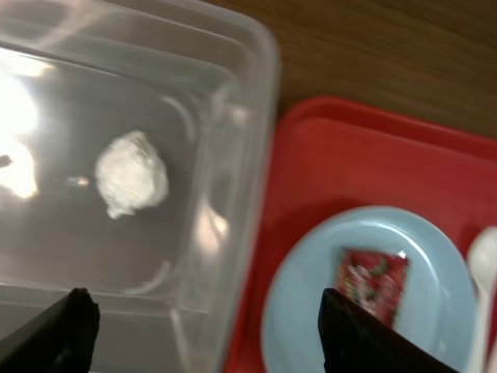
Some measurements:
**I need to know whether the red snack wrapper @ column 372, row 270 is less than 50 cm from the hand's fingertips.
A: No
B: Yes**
B: Yes

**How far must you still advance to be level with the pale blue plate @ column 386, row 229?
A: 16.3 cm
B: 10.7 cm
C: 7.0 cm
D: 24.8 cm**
A: 16.3 cm

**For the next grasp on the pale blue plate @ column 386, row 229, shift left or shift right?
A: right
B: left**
A: right

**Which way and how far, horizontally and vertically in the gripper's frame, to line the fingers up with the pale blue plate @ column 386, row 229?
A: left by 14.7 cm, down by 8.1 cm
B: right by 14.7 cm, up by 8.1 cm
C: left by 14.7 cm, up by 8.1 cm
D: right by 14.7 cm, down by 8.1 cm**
D: right by 14.7 cm, down by 8.1 cm

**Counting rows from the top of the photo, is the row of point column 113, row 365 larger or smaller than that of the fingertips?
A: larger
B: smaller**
A: larger

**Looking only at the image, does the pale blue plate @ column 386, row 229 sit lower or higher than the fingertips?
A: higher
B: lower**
A: higher

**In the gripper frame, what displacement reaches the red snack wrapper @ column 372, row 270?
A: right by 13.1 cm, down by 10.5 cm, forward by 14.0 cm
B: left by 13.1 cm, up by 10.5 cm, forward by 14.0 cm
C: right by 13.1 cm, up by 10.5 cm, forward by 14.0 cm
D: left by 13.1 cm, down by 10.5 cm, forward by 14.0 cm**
A: right by 13.1 cm, down by 10.5 cm, forward by 14.0 cm

